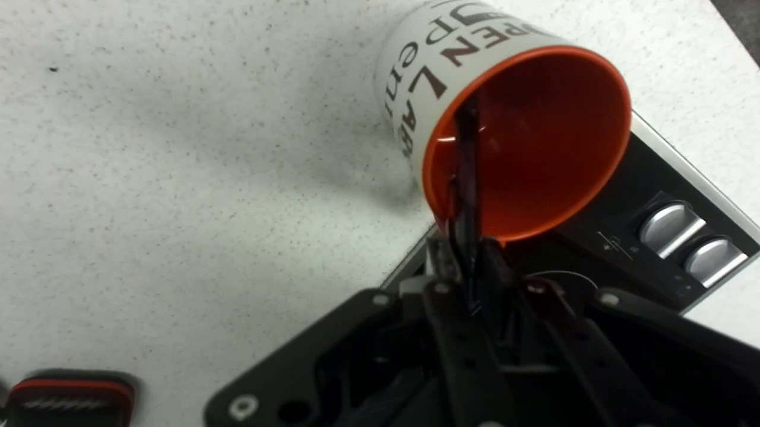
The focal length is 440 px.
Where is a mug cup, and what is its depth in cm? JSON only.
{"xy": [463, 52], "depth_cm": 15.8}
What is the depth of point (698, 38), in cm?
26.1
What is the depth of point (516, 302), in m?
0.123
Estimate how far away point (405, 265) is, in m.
0.314
